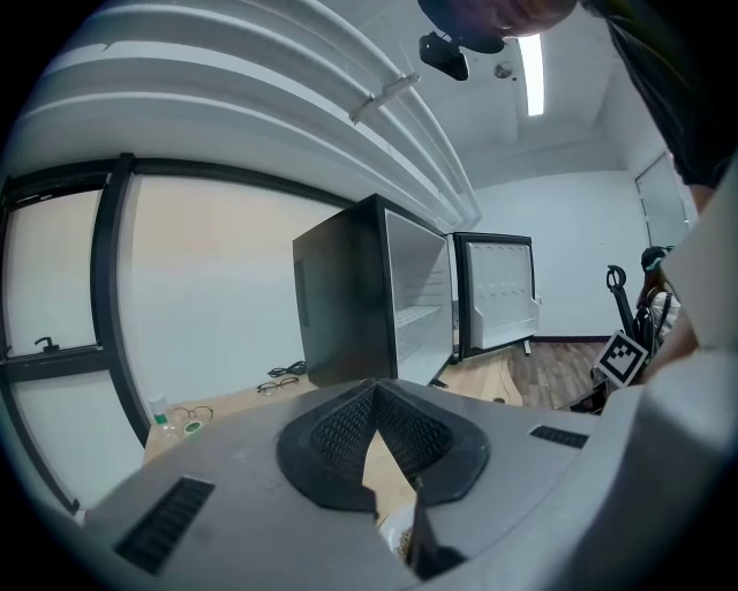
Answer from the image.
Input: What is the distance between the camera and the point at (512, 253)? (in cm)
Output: around 58.3 centimetres
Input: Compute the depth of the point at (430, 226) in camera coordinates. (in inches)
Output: around 18.3 inches
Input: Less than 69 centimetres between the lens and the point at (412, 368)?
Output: yes
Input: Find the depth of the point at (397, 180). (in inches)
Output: around 53.2 inches
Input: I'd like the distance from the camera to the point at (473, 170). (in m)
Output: around 2.290 metres
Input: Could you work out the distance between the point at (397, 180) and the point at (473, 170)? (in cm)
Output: around 203.9 centimetres
